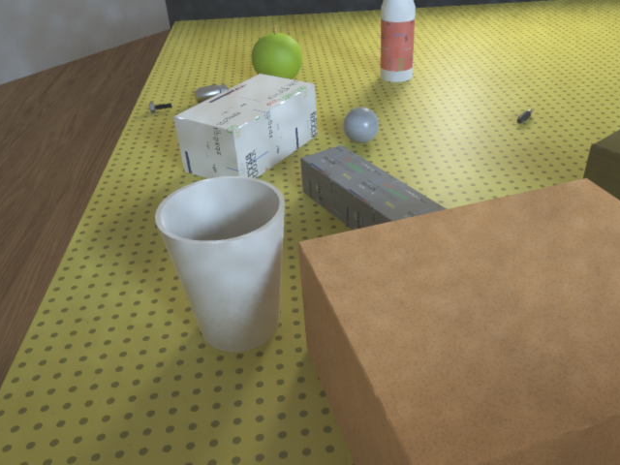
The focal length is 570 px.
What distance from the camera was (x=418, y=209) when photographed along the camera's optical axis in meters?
0.45

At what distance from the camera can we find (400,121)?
682 millimetres

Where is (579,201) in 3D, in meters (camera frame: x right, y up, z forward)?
(0.170, 0.019, 0.350)

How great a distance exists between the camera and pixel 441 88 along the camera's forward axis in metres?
0.77

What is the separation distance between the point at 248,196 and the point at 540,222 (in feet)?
0.61

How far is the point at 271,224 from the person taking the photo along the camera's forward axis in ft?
1.09

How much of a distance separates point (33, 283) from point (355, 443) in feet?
5.45

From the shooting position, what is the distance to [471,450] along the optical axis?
212 mm

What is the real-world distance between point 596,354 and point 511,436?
2.51 inches

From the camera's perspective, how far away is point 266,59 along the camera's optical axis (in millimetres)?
769

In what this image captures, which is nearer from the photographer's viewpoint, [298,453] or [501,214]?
[298,453]

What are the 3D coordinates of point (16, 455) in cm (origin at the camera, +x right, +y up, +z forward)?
(-16.4, -12.6, 33.0)

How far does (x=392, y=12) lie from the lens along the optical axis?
74.4 centimetres

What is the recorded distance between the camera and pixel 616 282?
0.934 ft

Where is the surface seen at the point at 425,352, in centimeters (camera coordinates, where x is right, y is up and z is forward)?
(5.2, -5.4, 25.4)

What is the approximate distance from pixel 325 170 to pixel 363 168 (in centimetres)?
3.5

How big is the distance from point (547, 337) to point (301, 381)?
161 millimetres

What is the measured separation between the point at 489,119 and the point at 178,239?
0.47 m

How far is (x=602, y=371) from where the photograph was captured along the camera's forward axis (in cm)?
23.8
